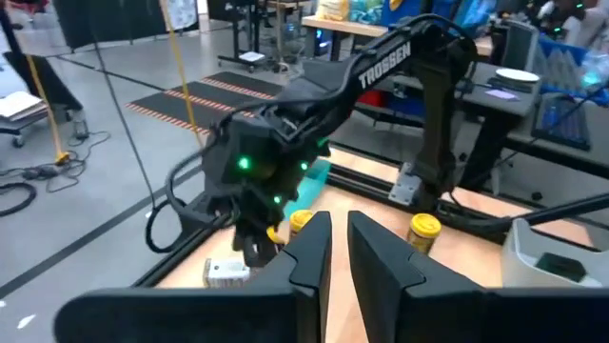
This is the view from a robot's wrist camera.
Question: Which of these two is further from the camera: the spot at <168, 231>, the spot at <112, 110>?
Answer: spot at <112, 110>

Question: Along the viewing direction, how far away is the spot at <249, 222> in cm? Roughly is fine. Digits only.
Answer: 39

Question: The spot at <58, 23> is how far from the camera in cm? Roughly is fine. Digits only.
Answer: 407

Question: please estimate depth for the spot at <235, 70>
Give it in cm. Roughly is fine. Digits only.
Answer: 414

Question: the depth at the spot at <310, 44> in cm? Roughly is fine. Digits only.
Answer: 227

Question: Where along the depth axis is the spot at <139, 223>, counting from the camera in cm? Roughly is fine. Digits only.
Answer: 175

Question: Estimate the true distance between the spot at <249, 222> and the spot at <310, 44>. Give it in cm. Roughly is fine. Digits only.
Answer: 214

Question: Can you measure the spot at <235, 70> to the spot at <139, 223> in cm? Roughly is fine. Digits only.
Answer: 292

